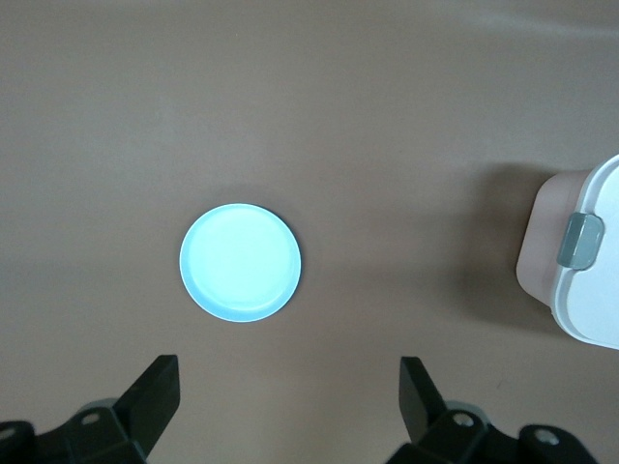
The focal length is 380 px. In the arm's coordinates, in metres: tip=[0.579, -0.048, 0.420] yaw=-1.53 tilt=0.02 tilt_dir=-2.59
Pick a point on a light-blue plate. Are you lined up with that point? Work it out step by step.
Light-blue plate: pixel (239, 250)
Spot straight below the gripper: (303, 246)
Error right in the picture ≈ -0.099 m
Error up in the picture ≈ -0.005 m
Picture right, in the arm's axes = (cos(yaw), sin(yaw)) = (cos(-1.53), sin(-1.53)) = (0.041, -0.999)
Picture up, in the arm's axes = (-sin(yaw), cos(yaw)) = (0.999, 0.041)
Move = error right · picture right + error up · picture up = -0.099 · (0.041, -0.999) + (-0.005) · (0.999, 0.041) = (-0.009, 0.099) m
Goal = tip + move = (0.579, -0.048) + (-0.009, 0.099) = (0.570, 0.051) m
Distance to move = √((-0.009)² + 0.099²) = 0.099 m
Lined up (within 0.02 m)? 0.099 ≥ 0.02, so no
